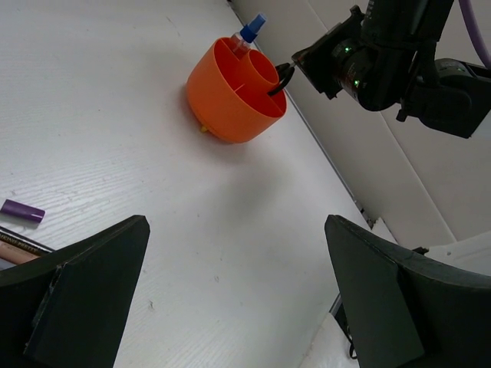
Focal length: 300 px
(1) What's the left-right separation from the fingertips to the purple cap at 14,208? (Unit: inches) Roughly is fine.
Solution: left: 8
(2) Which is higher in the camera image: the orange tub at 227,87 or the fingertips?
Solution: The orange tub at 227,87
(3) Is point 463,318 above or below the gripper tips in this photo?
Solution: Below
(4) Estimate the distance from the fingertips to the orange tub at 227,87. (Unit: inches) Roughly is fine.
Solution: 12
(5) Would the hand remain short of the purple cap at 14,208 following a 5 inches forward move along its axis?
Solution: No
